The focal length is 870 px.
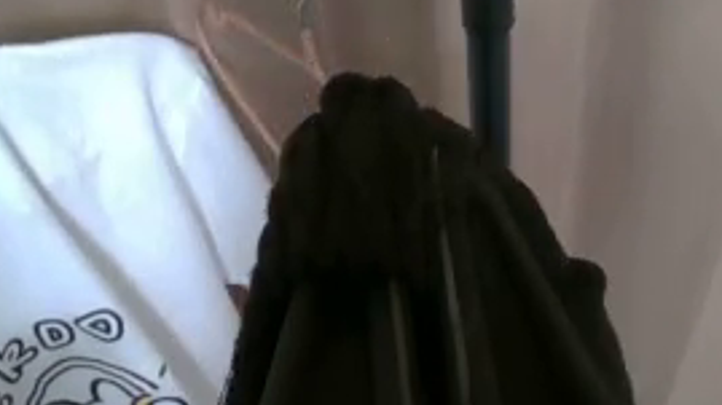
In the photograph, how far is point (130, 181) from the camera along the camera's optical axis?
628 millimetres

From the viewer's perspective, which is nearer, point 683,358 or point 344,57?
point 344,57

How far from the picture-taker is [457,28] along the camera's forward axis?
0.63 m

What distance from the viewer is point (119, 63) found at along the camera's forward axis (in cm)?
58.3

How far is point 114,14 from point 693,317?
0.62m

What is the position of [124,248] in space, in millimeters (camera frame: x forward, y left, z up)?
(639, 172, -33)

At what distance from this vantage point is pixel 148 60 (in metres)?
0.60

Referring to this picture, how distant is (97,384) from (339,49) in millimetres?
332

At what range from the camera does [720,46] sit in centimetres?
65.5

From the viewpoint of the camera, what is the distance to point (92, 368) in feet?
2.25

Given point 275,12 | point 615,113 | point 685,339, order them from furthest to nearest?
point 685,339 → point 615,113 → point 275,12

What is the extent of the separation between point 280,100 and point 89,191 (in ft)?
0.58

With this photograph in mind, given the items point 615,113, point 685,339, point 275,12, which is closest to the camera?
point 275,12

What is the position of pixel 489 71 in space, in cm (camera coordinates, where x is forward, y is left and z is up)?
(40.2, -5.9, 6.0)

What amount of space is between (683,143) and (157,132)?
0.43 meters

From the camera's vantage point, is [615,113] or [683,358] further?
[683,358]

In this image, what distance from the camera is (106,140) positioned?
23.66 inches

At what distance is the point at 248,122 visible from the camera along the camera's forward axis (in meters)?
0.70

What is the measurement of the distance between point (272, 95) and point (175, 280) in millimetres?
166

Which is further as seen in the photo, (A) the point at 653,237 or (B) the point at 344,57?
(A) the point at 653,237

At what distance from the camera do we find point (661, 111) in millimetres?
720

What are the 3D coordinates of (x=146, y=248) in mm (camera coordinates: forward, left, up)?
(652, 160, -34)

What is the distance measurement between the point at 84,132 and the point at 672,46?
43.4 centimetres
